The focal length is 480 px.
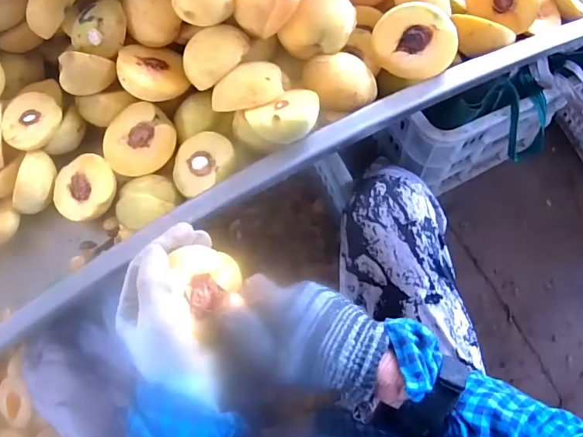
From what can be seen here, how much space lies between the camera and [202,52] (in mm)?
418

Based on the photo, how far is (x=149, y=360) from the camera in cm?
29.9

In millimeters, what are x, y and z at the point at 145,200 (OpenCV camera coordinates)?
(-139, -21, 443)

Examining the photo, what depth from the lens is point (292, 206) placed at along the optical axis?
2.749 ft

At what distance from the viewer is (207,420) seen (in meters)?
0.306

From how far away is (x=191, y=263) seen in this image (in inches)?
13.20

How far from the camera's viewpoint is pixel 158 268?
0.316 m

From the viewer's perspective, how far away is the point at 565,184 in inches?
34.95

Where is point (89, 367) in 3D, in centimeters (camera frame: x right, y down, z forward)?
(-19.3, 13.4, 40.8)

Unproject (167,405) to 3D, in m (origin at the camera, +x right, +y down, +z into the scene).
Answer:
(-0.083, 0.121, 0.291)

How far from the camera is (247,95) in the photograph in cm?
41.5

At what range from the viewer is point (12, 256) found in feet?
1.608
